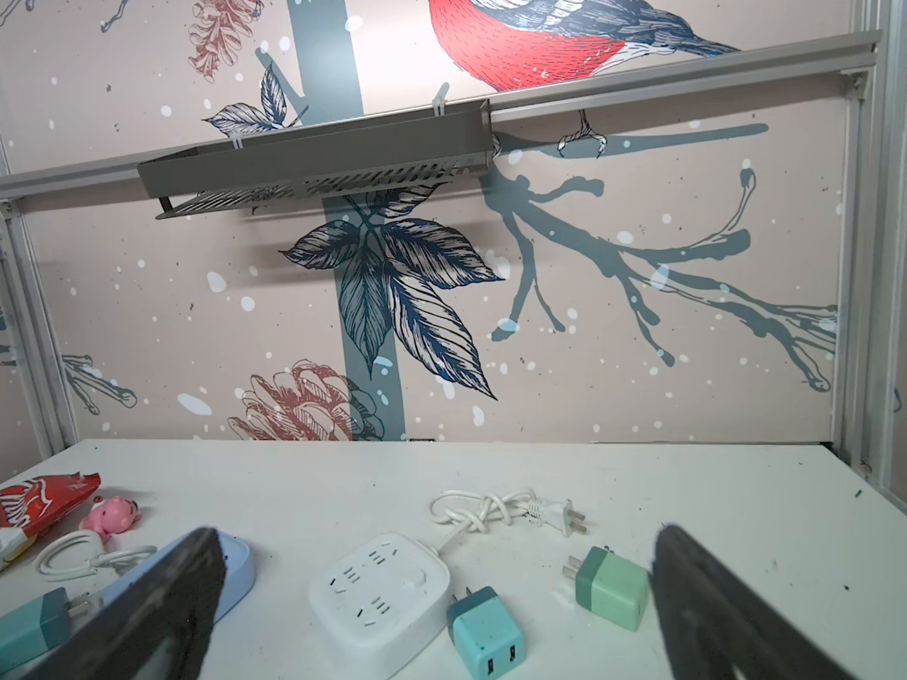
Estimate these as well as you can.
If the power strip were slid left in the camera's view with the gripper held still, would the two get closer?
A: yes
B: no

B: no

In the camera's view, which way would the power strip need to slide to line up with the green plug @ <614, 583>: right or left?
A: left
B: right

B: right

